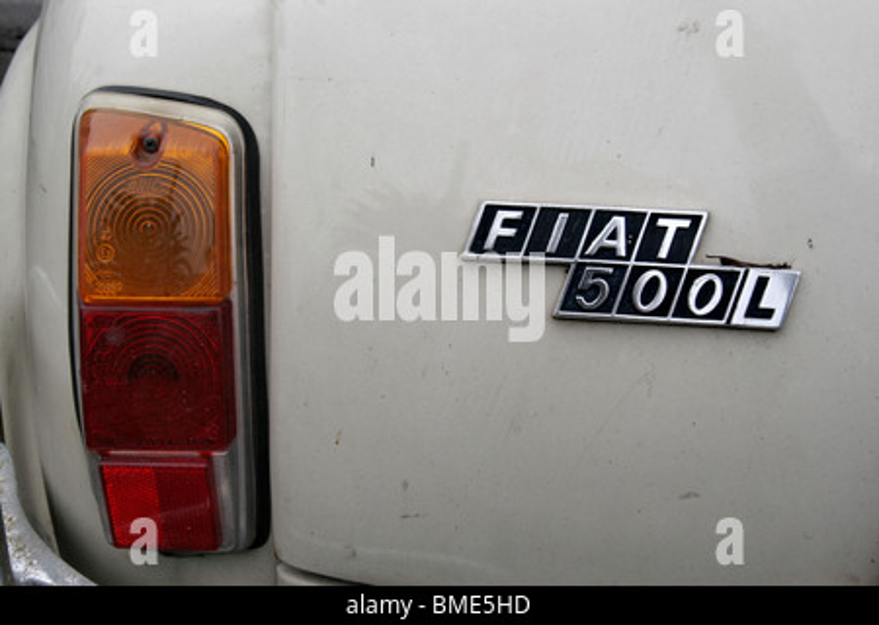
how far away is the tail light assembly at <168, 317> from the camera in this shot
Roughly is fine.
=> 48 cm
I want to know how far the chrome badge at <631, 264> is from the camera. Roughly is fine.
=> 47 cm
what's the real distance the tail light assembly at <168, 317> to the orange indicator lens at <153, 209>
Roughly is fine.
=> 4 cm
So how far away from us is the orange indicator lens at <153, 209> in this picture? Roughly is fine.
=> 47 cm
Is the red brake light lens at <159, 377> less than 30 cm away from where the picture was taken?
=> Nope
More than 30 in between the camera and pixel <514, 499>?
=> Nope
